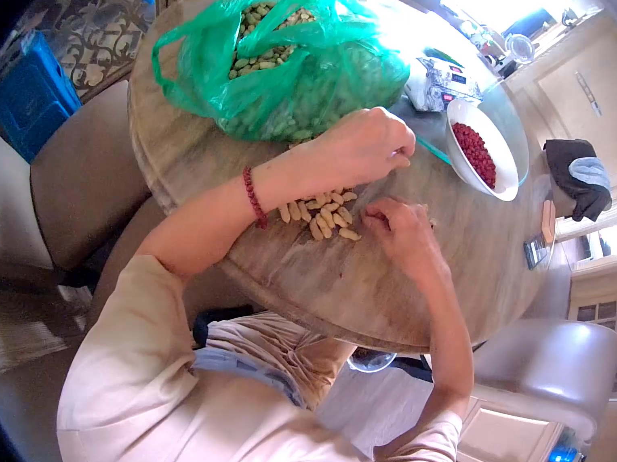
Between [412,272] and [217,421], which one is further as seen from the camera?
[412,272]

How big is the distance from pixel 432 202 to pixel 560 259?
2786 mm

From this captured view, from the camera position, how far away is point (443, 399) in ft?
0.860

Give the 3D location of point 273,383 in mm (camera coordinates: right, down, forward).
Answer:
(-60, 237, 332)

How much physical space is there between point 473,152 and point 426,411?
1.468ft

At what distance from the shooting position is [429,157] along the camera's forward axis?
40.5 cm

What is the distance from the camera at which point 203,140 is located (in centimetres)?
29.7

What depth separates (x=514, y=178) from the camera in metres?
0.346

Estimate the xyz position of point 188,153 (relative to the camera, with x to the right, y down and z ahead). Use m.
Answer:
(-0.157, -0.100, 0.285)

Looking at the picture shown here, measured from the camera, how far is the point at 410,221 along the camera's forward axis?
257mm

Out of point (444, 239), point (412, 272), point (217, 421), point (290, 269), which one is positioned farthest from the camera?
point (444, 239)

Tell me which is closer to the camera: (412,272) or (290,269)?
(412,272)

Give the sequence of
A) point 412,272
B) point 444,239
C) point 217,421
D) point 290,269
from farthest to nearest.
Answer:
1. point 444,239
2. point 290,269
3. point 412,272
4. point 217,421

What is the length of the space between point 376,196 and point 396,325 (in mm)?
186

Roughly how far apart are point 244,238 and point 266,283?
0.059 metres

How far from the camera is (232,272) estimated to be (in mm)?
295

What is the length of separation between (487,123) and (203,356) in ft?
2.232

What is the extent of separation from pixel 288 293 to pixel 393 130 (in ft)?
0.686

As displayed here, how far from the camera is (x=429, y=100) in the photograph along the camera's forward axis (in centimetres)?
37.6

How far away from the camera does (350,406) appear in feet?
3.118

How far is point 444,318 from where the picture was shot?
25.3cm

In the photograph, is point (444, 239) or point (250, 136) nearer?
point (250, 136)

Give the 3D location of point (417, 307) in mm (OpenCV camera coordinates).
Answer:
(155, 110, 319)
